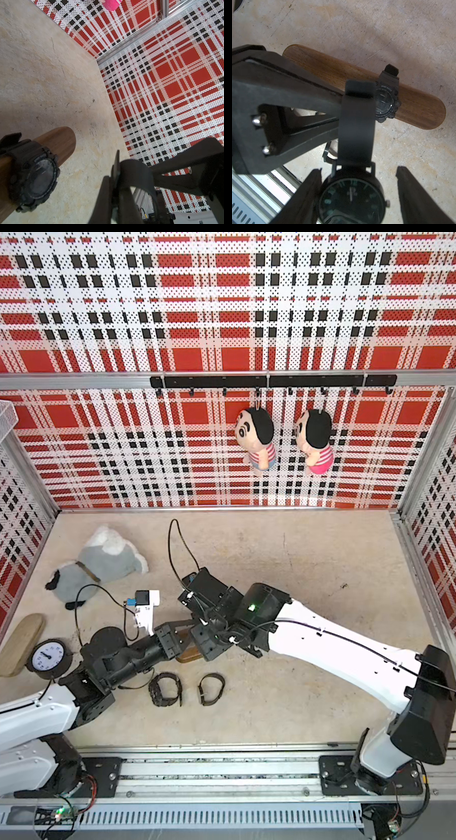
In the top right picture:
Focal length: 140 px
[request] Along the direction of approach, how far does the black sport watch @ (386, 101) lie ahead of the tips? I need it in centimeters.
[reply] 10.7 cm
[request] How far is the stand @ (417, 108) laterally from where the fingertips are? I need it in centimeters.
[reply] right: 8.5 cm
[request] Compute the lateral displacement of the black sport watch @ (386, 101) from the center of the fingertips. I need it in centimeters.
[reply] right: 3.7 cm
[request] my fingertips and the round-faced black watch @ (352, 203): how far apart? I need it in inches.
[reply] 0.7 in
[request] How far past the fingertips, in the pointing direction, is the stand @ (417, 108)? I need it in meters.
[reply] 0.118 m
